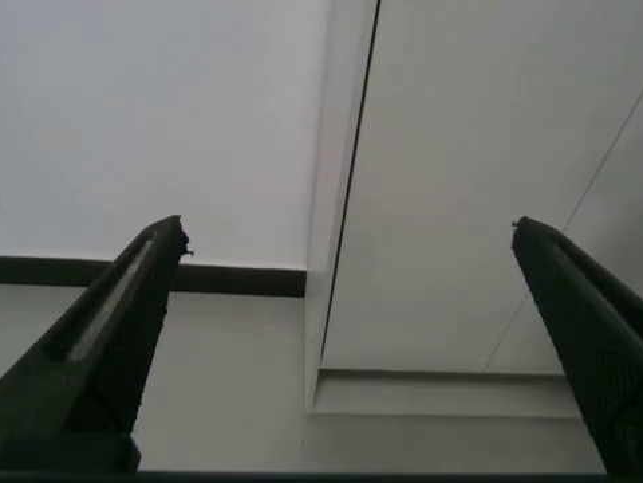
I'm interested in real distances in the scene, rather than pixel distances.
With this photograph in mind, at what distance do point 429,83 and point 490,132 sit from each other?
0.08 m

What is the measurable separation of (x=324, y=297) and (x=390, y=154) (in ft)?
0.67

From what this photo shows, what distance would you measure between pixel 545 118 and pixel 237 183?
503 mm

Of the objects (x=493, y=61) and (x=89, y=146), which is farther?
(x=89, y=146)

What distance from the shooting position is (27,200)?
0.76 m

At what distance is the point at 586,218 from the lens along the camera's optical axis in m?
0.50

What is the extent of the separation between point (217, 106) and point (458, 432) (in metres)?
0.67

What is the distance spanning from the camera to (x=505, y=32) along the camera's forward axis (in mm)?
371

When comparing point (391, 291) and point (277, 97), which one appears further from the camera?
point (277, 97)

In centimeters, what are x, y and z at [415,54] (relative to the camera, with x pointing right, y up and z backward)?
(8.1, 16.0, -37.4)

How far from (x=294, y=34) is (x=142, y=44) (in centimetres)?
22.1

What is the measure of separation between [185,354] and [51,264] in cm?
32.4

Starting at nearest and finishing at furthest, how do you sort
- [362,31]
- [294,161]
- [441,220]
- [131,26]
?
[362,31], [441,220], [131,26], [294,161]

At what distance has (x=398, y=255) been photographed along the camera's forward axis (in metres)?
0.51

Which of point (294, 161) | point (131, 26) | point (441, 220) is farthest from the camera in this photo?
point (294, 161)

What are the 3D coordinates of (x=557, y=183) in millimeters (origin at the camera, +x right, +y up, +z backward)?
(254, 63, -468)

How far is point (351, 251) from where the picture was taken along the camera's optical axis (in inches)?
19.75

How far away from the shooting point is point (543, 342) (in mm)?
652

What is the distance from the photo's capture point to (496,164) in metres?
0.45

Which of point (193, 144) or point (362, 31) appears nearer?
point (362, 31)

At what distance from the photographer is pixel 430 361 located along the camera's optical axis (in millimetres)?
655

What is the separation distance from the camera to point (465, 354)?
0.65 m

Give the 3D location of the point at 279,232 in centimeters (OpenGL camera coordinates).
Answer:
(-8.2, 1.7, -83.6)
